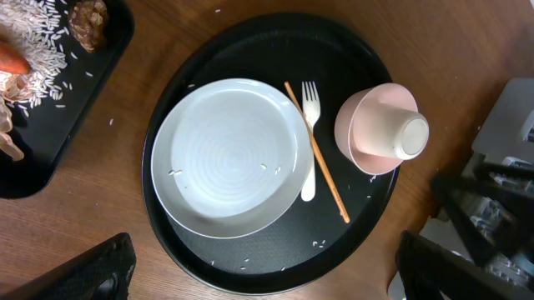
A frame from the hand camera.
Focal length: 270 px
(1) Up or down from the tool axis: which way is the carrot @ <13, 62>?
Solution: up
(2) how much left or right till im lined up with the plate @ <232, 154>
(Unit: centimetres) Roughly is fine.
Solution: left by 4 centimeters
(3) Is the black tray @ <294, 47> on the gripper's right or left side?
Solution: right
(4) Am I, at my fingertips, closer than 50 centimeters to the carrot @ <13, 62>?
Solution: yes
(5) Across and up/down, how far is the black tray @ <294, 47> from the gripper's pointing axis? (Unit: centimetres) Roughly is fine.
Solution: right by 3 centimeters and up by 4 centimeters
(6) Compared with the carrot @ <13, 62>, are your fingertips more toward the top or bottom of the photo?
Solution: bottom
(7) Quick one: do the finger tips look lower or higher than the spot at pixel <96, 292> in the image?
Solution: higher
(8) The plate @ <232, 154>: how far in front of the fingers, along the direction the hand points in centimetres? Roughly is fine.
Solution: around 22 centimeters
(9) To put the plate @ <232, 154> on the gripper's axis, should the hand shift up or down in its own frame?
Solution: down
